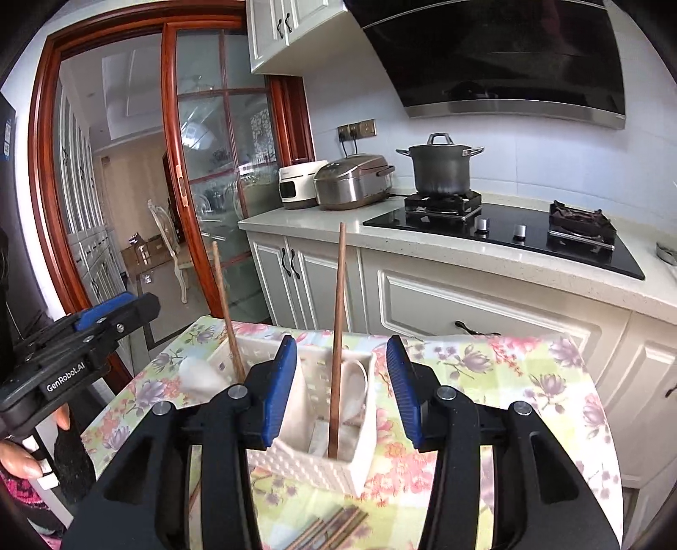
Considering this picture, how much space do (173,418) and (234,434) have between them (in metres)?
0.02

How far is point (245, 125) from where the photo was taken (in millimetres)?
1281

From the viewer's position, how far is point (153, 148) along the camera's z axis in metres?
3.97

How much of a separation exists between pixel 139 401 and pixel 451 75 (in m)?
1.25

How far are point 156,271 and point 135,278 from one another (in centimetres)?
53.7

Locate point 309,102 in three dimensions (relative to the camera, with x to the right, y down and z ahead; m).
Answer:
(-0.194, -1.105, 1.347)

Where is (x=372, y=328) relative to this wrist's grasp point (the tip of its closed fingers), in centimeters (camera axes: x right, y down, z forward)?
(11.0, 12.8, 74.4)

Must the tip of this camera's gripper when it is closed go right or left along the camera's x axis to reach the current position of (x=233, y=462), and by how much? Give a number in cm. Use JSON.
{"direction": "left", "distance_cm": 2.9}

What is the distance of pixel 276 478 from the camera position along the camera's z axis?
0.744 feet

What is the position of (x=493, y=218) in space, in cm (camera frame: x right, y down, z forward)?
(46.2, -18.6, 67.4)

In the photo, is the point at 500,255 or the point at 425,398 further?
the point at 500,255

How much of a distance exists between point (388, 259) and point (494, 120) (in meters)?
0.74

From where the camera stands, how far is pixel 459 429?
0.201 ft

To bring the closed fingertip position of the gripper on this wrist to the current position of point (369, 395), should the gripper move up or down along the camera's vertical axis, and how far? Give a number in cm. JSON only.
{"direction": "down", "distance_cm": 5.4}

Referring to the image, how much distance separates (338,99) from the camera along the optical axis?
1205 millimetres

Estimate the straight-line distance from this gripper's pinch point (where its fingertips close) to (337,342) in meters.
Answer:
0.07

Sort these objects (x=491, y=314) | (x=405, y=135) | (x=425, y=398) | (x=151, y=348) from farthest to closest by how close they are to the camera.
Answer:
(x=151, y=348)
(x=405, y=135)
(x=491, y=314)
(x=425, y=398)

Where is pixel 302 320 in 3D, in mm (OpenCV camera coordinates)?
(-177, 191, 1219)

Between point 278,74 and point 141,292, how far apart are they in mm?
3318

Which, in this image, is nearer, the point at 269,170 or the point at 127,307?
the point at 127,307

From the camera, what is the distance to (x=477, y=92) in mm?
647

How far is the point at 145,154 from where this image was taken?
3874mm

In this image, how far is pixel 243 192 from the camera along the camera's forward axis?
140.7 centimetres

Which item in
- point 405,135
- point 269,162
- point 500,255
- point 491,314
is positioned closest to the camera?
point 500,255

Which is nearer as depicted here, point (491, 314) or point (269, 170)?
point (491, 314)

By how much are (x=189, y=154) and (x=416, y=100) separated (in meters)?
1.13

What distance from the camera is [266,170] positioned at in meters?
1.48
